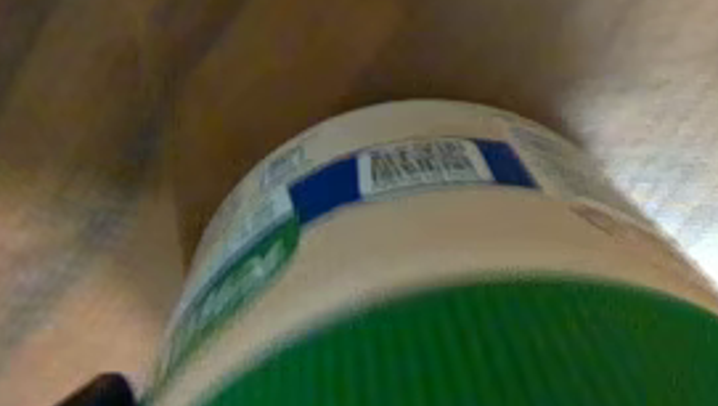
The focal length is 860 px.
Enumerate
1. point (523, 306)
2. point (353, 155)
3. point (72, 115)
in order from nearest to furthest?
1. point (523, 306)
2. point (353, 155)
3. point (72, 115)

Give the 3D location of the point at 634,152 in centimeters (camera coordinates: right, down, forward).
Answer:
(4.2, -0.8, 12.7)

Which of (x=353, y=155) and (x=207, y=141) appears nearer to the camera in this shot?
(x=353, y=155)

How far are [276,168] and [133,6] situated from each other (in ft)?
0.10

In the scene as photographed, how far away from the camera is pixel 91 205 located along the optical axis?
0.13m

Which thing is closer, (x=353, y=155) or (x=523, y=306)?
(x=523, y=306)

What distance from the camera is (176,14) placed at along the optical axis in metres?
0.12

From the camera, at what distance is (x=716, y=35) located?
0.12 m

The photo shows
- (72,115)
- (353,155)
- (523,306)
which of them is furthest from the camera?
(72,115)

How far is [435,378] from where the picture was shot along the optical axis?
6.3 centimetres

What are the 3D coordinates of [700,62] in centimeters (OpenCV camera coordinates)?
(5.1, -2.1, 12.3)

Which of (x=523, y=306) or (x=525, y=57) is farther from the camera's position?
(x=525, y=57)

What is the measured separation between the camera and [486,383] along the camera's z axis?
0.202 ft

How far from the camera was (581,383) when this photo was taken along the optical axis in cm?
6.1

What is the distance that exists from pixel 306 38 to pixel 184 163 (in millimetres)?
25

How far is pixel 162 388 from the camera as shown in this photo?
0.08 meters

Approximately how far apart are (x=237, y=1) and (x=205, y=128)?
19mm

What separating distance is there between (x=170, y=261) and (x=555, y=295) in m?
0.07

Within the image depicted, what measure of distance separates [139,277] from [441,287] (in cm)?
7.3

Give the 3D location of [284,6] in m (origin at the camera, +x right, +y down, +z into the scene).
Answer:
(-0.010, -0.027, 0.119)

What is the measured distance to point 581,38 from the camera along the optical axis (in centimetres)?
12.2

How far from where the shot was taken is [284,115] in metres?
0.12
